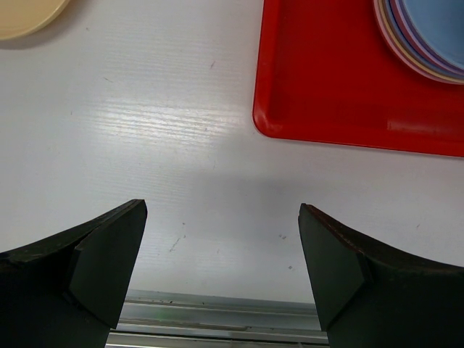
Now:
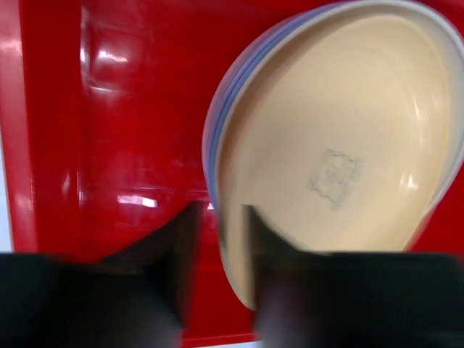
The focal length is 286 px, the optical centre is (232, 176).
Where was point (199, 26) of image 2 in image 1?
out of view
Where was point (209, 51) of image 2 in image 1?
out of view
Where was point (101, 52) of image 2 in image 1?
out of view
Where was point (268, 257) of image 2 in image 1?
on the gripper
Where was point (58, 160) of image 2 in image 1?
out of view
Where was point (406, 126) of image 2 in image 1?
out of view
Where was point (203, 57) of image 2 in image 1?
out of view
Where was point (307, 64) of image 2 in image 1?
out of view
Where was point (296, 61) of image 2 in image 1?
out of view
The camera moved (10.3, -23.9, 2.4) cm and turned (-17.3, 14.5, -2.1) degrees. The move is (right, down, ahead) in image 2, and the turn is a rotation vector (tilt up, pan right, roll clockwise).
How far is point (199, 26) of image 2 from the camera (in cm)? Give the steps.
Same point in image 1: out of view, so can't triangulate
Estimated depth ≈ 20.4 cm
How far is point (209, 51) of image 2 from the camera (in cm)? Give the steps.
Same point in image 1: out of view, so can't triangulate
Estimated depth ≈ 21.2 cm
